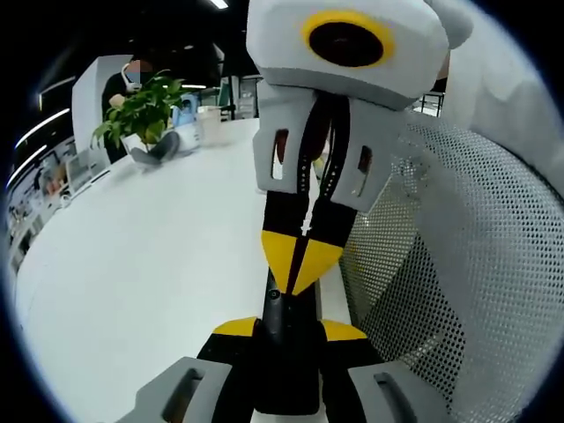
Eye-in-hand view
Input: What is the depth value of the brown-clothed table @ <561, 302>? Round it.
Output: There isn't a brown-clothed table in this view.
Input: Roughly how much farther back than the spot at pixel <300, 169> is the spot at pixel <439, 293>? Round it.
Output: 4 centimetres
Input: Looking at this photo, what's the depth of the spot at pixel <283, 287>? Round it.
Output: 11 centimetres
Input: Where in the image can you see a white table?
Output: <151, 264>
